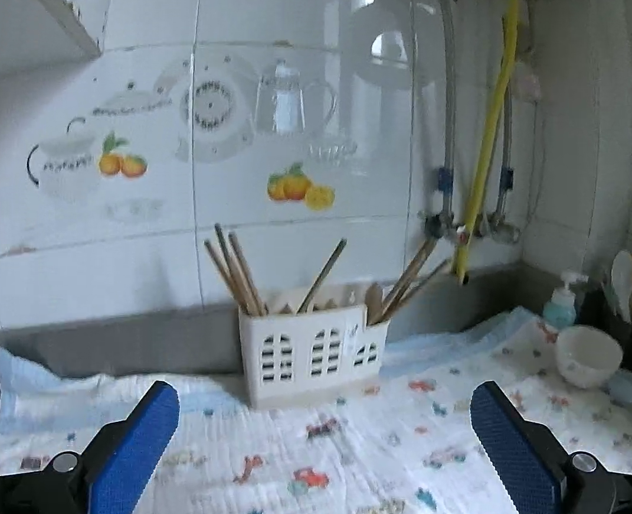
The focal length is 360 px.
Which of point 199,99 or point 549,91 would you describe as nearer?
point 199,99

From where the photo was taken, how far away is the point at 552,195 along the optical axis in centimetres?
62.0

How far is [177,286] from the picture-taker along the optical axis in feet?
1.565

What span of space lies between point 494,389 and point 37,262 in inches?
20.60

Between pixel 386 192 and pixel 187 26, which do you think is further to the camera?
pixel 386 192

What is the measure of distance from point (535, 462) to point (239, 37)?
51.0 cm

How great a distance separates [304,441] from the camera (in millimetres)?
392

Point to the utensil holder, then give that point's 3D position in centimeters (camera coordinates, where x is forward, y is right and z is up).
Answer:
(314,356), at (43.8, -0.2, -12.2)

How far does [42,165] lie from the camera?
36.1cm

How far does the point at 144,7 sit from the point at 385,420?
62.3 centimetres

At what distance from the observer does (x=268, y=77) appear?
0.443m

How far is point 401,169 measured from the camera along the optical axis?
0.554 m

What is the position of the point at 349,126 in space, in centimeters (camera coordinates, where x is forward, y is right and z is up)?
(50.4, 4.7, 18.9)

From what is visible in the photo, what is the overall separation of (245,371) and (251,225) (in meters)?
0.195

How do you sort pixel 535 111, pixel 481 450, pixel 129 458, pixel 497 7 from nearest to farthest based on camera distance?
1. pixel 129 458
2. pixel 481 450
3. pixel 497 7
4. pixel 535 111

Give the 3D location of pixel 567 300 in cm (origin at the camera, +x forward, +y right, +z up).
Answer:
(54.9, 46.1, -7.2)

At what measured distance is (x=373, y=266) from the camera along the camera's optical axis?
584 mm

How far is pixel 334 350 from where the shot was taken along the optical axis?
1.464 feet

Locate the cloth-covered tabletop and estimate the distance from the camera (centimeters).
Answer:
(323,489), 32.2 centimeters
